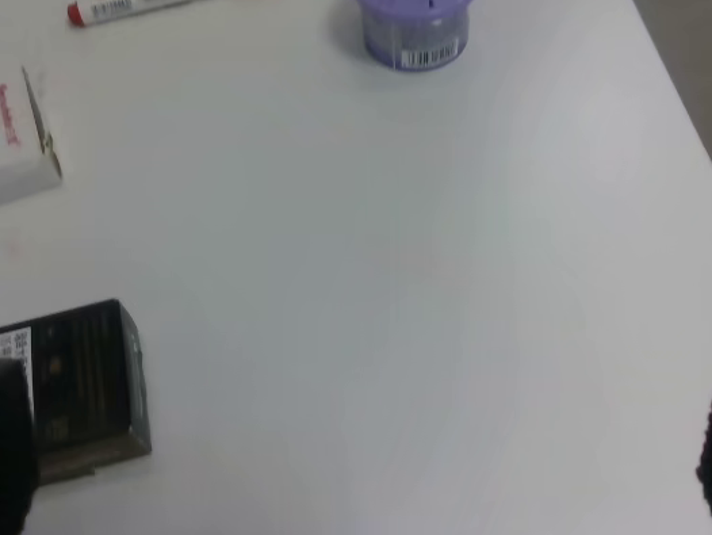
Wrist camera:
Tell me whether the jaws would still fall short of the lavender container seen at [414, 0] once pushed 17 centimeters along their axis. yep
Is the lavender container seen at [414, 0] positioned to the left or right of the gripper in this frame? right
